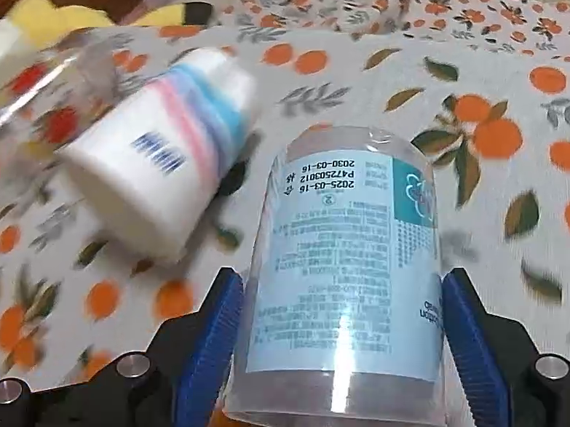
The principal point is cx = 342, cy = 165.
Q1. What is the camera-relative position of the light-blue label, in inches, with the axes x right, y up, z backward?
A1. (0.0, -0.8, -4.0)

